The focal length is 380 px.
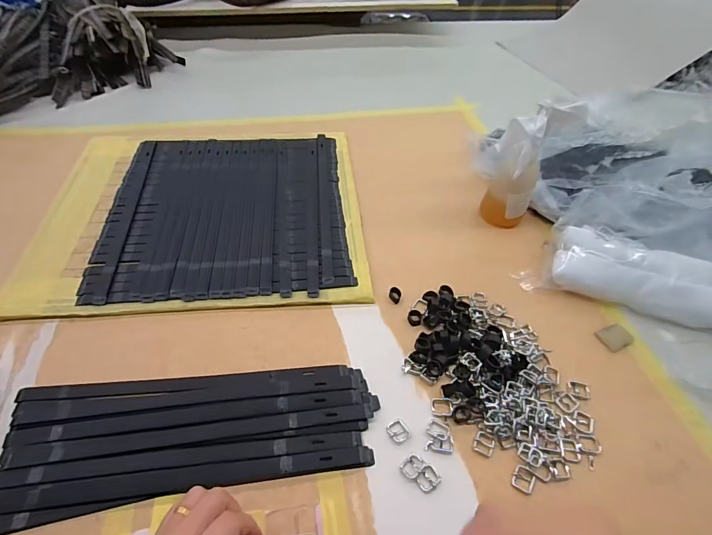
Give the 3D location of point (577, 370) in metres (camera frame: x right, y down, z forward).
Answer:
(0.257, 0.120, 0.462)

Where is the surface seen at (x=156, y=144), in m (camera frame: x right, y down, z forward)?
(-0.368, -0.226, 0.689)

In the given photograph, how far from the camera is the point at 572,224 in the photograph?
0.571 metres

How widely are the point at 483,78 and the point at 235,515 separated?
3.589 ft

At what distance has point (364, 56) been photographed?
108.1 centimetres

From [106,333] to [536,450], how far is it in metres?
0.495

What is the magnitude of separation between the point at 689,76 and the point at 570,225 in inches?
27.15

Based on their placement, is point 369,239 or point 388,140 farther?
point 388,140

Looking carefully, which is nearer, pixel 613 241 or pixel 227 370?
pixel 227 370

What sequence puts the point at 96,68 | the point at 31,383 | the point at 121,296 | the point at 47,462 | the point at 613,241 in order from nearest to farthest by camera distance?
1. the point at 47,462
2. the point at 31,383
3. the point at 121,296
4. the point at 613,241
5. the point at 96,68

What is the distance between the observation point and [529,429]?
40.4 cm

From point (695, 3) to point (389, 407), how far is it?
130.4cm

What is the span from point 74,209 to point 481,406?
63.1 cm

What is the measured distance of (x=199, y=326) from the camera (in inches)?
18.06

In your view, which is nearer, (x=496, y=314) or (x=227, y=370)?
(x=227, y=370)

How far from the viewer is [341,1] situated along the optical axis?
1.093 metres

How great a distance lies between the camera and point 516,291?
53.4cm

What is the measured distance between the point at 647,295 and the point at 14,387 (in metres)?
0.753

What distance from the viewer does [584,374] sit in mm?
456

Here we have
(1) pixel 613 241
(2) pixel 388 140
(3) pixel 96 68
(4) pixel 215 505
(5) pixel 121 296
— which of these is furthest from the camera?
(3) pixel 96 68

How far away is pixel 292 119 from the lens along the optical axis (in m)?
0.787

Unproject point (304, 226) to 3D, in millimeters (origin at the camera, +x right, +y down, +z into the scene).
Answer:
(-78, -60, 569)

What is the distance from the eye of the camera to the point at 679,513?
14.80 inches
